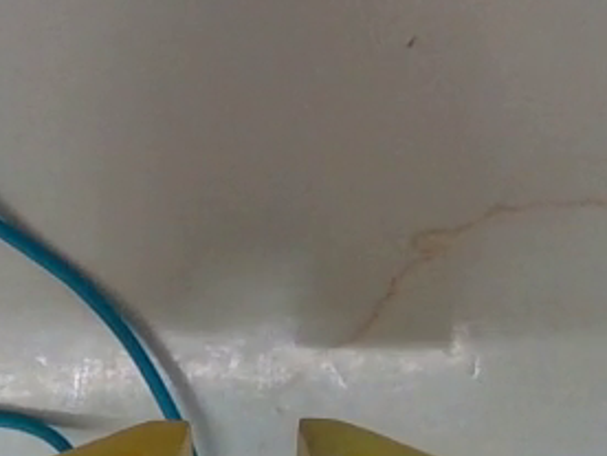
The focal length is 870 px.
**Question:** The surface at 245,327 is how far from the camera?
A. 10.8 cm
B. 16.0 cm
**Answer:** A

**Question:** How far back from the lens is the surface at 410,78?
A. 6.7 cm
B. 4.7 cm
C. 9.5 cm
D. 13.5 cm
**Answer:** C

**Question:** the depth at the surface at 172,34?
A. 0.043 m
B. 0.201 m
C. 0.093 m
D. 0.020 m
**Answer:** C

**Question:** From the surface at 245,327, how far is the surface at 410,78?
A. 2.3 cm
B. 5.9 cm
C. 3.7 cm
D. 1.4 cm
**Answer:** C

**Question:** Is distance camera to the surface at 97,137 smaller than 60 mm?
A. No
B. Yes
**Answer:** A

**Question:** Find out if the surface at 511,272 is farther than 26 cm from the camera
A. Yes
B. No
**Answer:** B

